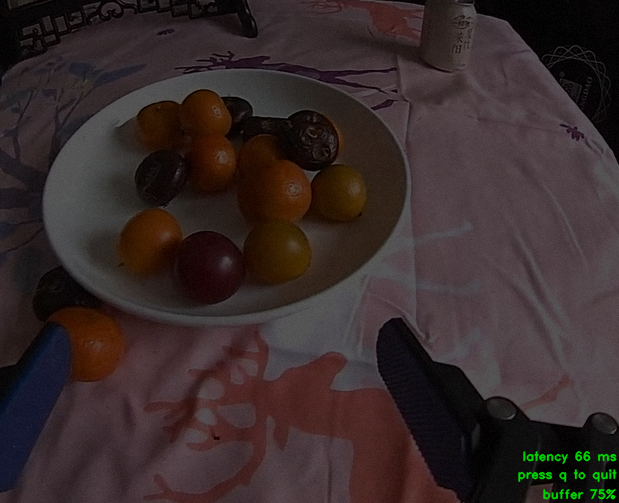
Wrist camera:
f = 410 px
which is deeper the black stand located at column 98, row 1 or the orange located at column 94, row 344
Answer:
The black stand.
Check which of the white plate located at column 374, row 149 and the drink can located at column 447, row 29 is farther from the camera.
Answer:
The drink can.
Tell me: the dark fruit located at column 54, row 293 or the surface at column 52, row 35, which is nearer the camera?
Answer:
The dark fruit located at column 54, row 293.
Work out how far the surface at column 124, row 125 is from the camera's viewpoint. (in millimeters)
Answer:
About 313 millimetres.
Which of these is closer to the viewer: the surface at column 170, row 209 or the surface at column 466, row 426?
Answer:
The surface at column 466, row 426.
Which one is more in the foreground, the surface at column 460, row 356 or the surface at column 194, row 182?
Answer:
The surface at column 460, row 356.
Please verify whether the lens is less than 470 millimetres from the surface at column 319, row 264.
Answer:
Yep.
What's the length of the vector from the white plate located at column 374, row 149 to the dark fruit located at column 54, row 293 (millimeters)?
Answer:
About 240 millimetres.
